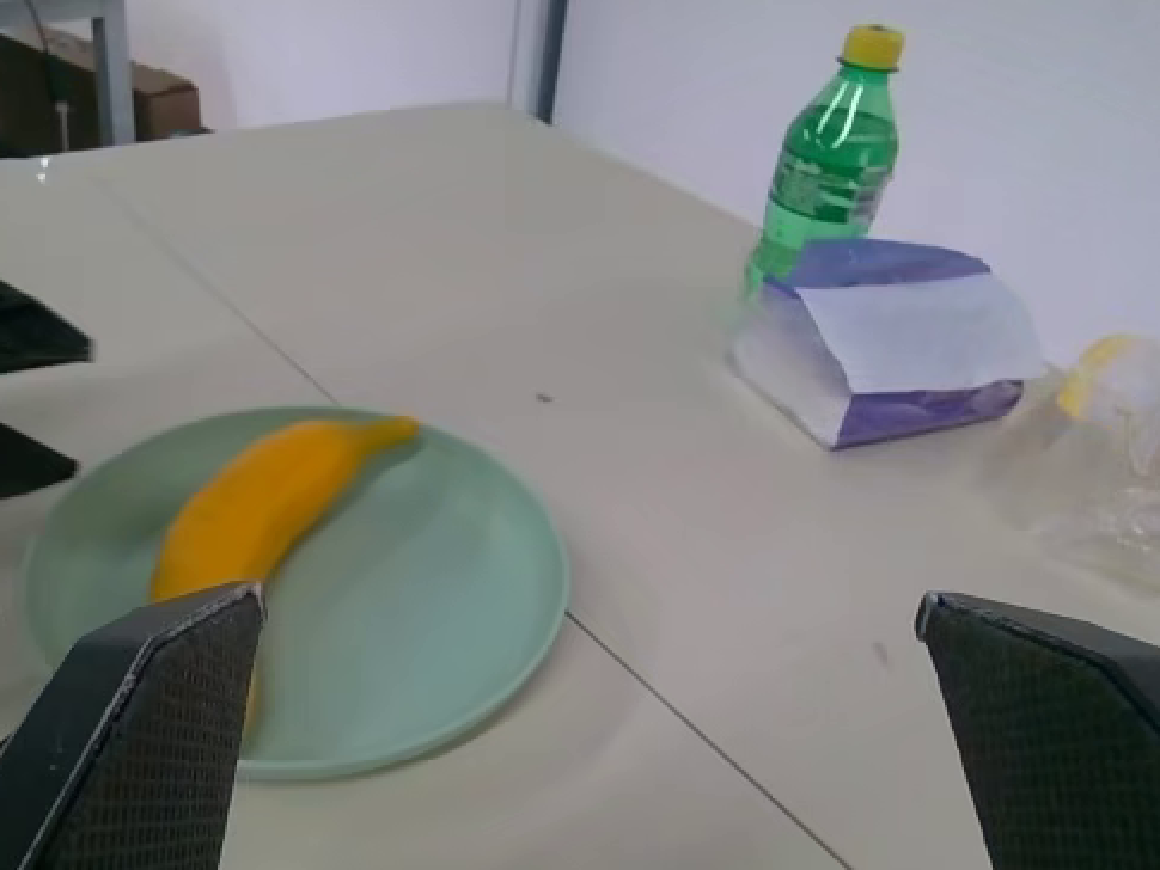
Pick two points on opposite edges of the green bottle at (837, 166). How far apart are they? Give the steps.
True span ≈ 5.9 cm
Edge pixels: (784, 150), (887, 181)
Span in the image = √((887 - 784)² + (181 - 150)²) = 108 px
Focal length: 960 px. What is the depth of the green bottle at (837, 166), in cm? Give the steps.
Distance from the camera = focal length · true span / span in the image = 960 · 5.9 / 108 = 52.4 cm
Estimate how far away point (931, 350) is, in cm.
47.0
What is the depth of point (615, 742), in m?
0.32
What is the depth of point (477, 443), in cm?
45.9
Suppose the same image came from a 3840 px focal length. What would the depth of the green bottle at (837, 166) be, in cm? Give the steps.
Distance from the camera = focal length · true span / span in the image = 3840 · 5.9 / 108 = 209.8 cm
